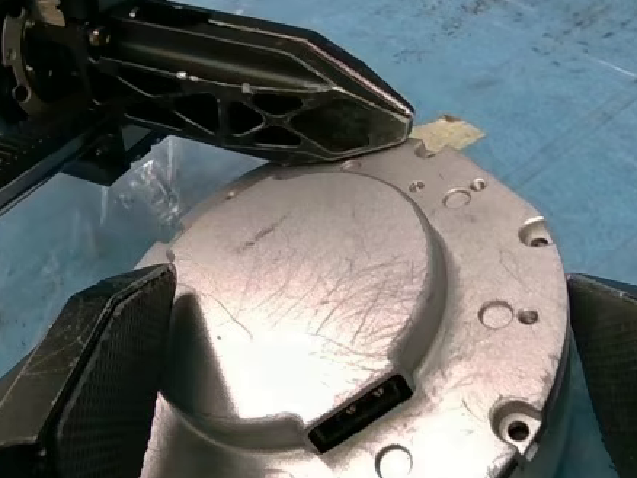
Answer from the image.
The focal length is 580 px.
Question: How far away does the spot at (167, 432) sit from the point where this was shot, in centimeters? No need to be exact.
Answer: Roughly 10 cm

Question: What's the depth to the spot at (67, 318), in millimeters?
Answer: Roughly 74 mm

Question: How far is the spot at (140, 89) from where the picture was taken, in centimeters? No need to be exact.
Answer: Roughly 13 cm

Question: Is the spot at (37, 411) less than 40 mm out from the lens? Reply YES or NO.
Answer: NO

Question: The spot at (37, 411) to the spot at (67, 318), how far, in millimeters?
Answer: Roughly 17 mm

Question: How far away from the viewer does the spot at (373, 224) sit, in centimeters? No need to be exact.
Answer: Roughly 11 cm

